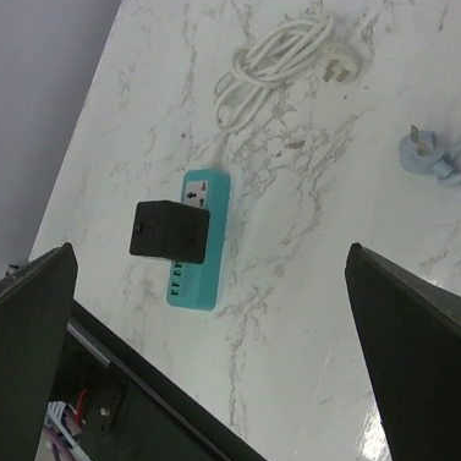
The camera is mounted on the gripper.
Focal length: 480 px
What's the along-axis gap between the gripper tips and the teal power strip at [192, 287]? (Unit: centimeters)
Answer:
The teal power strip at [192, 287] is 17.9 cm ahead.
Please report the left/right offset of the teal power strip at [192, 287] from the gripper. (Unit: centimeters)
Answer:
Maybe 2.3 cm left.
